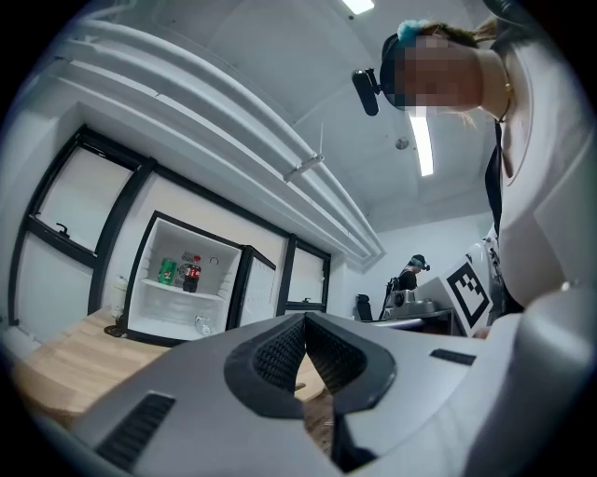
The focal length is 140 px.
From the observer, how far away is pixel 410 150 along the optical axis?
1747 millimetres

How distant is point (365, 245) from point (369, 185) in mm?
1274

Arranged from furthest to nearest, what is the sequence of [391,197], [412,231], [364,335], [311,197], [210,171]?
1. [391,197]
2. [412,231]
3. [311,197]
4. [210,171]
5. [364,335]

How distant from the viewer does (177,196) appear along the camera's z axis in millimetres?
968

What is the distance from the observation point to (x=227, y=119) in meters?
0.72

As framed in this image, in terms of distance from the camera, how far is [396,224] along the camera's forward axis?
8.944 ft

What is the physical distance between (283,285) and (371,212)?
285.3cm

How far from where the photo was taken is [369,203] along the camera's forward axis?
3.14 metres

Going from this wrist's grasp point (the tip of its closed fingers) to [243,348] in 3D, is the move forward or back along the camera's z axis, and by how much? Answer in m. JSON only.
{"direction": "back", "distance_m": 0.053}

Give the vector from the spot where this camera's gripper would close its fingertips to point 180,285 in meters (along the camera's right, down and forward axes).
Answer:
(-0.588, 0.169, 0.435)

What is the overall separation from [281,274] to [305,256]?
519mm

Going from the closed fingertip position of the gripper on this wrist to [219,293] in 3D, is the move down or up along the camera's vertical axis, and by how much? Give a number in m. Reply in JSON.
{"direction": "down", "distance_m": 0.217}

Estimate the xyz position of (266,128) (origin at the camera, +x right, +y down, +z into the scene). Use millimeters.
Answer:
(-226, -753, 785)

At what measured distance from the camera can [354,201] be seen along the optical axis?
2762 millimetres

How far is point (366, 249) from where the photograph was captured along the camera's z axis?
2623 mm

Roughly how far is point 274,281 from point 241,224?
0.73 metres

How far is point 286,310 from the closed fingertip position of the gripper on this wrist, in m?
1.64

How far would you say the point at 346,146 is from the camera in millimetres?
1959

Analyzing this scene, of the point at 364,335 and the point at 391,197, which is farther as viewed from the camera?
the point at 391,197

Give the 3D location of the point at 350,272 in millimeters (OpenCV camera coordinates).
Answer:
(882, 574, 2355)

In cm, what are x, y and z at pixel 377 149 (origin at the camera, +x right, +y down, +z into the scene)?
(126.7, -148.8, 190.3)

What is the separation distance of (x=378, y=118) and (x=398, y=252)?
2406 millimetres

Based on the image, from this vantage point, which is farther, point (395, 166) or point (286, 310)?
point (395, 166)

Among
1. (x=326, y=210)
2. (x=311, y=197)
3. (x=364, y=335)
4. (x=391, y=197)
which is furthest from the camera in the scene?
(x=391, y=197)

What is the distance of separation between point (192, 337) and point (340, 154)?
272.5cm

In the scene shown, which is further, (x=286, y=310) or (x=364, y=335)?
(x=286, y=310)

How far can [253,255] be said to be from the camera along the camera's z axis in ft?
2.05
